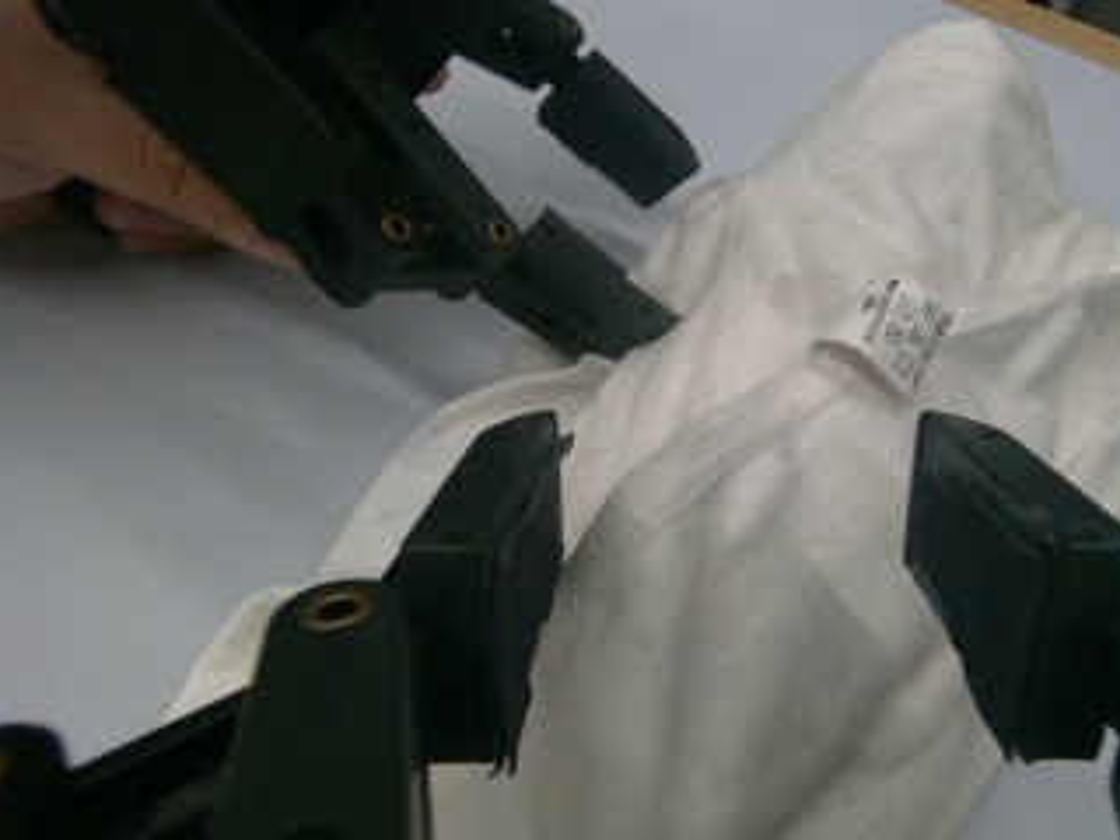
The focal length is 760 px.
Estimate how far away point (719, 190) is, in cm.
18.2
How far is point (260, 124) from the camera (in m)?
0.133
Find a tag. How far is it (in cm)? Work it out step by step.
Pixel: (894, 330)
Endpoints: (851, 301), (933, 355)
Apparent size = √((933 − 851)² + (355 − 301)²) = 98 px
Real size ≈ 1.8 cm
Depth = focal length × real size ÷ apparent size = 760 × 1.8 ÷ 98 = 14.0 cm
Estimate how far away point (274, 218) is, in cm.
14.0
